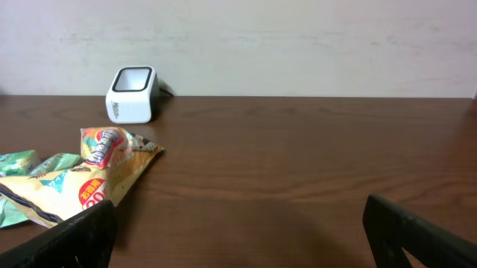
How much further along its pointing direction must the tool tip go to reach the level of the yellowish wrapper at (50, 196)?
4.2 inches

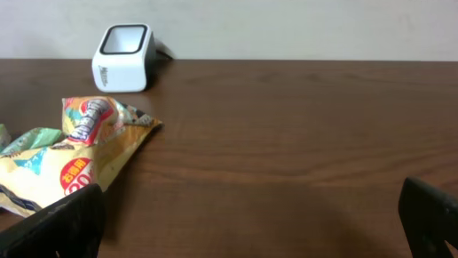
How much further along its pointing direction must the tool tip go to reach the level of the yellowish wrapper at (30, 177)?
4.3 inches

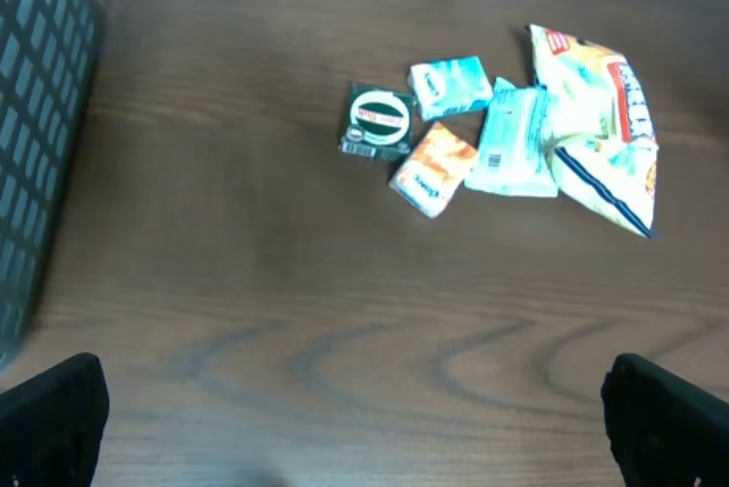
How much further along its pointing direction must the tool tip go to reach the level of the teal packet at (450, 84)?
16.7 inches

